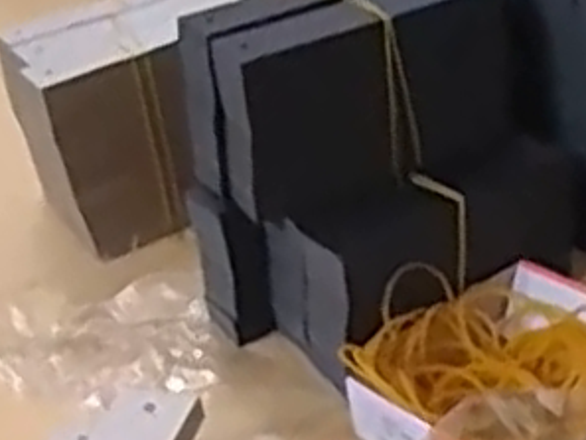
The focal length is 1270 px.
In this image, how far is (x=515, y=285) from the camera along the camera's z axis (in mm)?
561

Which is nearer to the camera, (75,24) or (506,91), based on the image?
(506,91)

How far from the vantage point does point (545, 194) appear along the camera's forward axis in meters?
0.57

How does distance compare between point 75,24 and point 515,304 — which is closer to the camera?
point 515,304

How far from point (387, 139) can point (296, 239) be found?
6.0 cm

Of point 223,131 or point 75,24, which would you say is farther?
point 75,24

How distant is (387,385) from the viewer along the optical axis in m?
0.51

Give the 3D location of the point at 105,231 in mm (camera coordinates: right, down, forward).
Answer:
(-97, 6, 662)

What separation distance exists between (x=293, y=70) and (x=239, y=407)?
0.14m

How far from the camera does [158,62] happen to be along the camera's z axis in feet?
2.10

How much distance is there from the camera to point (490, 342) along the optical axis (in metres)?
0.54

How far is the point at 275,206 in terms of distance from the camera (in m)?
0.55

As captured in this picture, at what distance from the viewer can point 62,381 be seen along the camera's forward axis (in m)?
0.54

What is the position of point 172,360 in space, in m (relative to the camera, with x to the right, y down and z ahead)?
(-0.051, 0.060, 0.550)

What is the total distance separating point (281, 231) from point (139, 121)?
124 mm

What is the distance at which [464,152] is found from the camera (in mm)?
562

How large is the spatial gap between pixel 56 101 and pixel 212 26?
0.358 ft

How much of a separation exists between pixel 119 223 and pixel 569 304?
239mm

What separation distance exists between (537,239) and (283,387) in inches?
5.28

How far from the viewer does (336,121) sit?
539mm

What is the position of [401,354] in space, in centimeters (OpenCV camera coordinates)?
(4.5, 5.5, 52.7)
